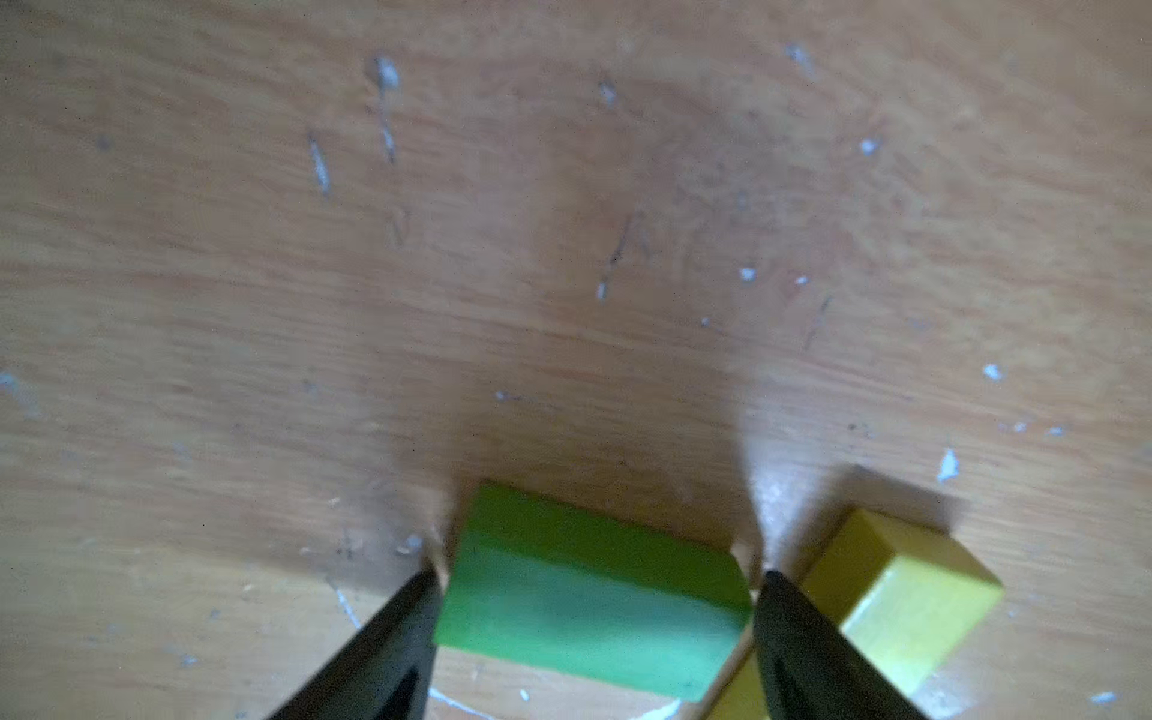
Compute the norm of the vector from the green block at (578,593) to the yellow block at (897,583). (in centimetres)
About 6.4 centimetres.
